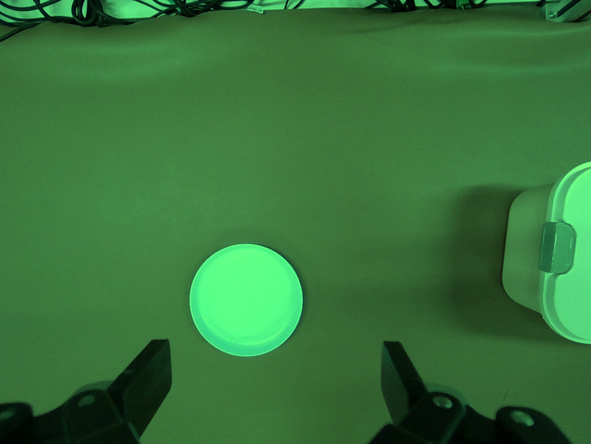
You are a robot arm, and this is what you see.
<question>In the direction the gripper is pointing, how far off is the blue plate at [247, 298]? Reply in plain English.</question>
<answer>Along the tool axis, the blue plate at [247, 298] sits beyond the tool tip by 431mm.</answer>
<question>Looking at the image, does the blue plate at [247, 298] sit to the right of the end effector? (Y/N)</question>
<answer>N</answer>
